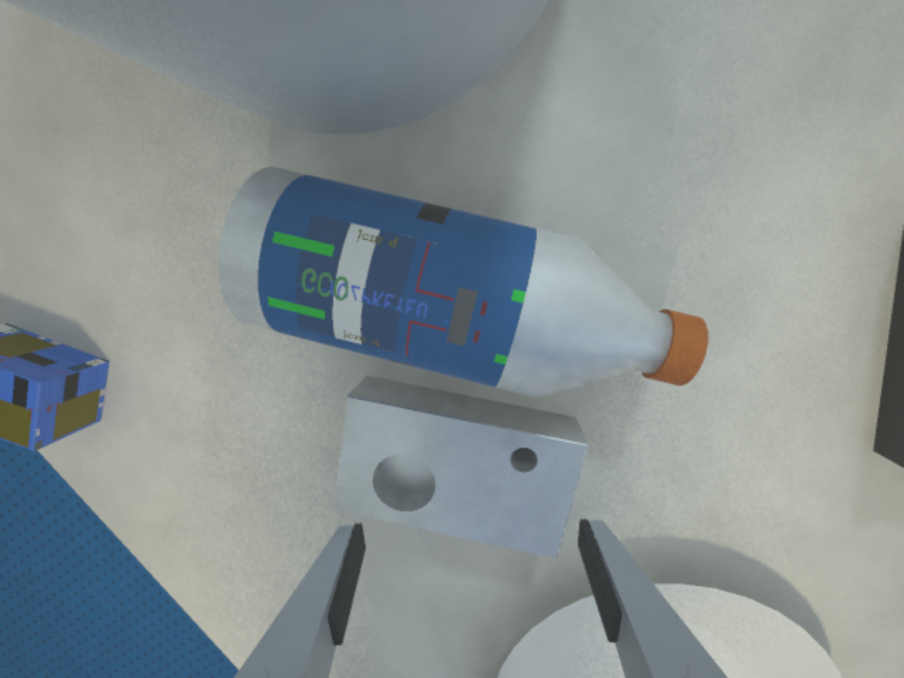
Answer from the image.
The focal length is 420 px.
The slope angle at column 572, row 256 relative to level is 52°.
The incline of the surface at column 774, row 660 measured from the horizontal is 29°.
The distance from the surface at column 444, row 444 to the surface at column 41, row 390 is 200 mm.
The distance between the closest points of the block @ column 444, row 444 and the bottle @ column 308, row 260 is 21 mm.
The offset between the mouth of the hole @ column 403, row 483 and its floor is 15 mm.
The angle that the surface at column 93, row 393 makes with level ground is 90°.
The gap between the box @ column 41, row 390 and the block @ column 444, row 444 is 150 mm.
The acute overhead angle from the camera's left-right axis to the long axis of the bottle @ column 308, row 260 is 13°.
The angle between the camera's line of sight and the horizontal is 76°.
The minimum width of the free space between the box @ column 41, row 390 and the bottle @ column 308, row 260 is 117 mm.
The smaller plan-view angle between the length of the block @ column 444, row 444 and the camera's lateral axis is 10°.
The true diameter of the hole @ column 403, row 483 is 32 mm.
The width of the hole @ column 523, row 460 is 13 mm.
